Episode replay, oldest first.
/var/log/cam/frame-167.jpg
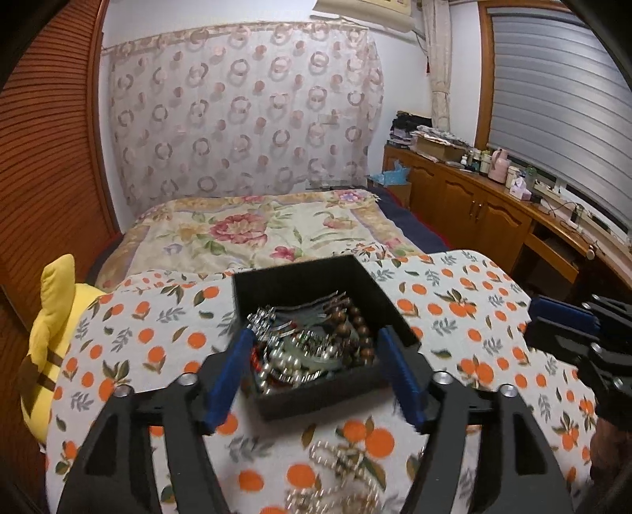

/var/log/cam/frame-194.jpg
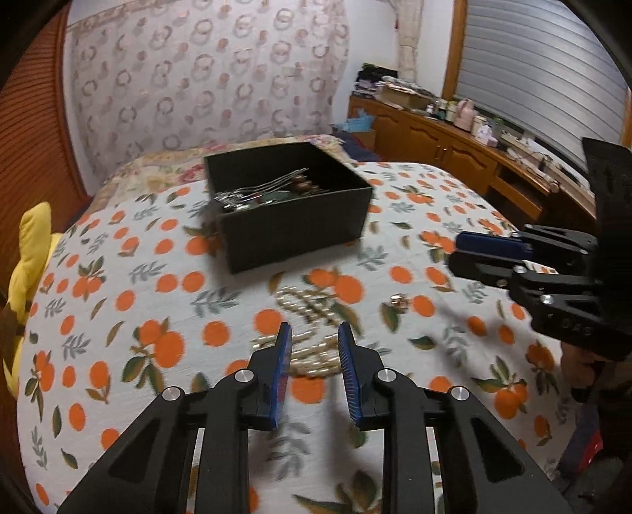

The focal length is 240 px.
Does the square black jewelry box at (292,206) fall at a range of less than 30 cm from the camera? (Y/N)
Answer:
Y
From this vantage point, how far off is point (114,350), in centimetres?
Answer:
Roughly 12.6 cm
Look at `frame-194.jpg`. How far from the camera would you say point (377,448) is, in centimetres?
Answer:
Roughly 10.8 cm
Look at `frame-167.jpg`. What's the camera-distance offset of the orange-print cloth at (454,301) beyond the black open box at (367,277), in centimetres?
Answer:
Roughly 5.7 cm
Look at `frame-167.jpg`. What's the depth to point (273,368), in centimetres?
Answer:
Roughly 18.8 cm
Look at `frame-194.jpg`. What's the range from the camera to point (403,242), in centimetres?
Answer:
Roughly 23.8 cm
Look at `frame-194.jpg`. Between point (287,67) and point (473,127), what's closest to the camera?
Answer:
Point (473,127)
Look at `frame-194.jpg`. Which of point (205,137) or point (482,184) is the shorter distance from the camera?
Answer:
Point (482,184)
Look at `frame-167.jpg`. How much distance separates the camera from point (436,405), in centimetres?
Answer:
Roughly 6.1 cm
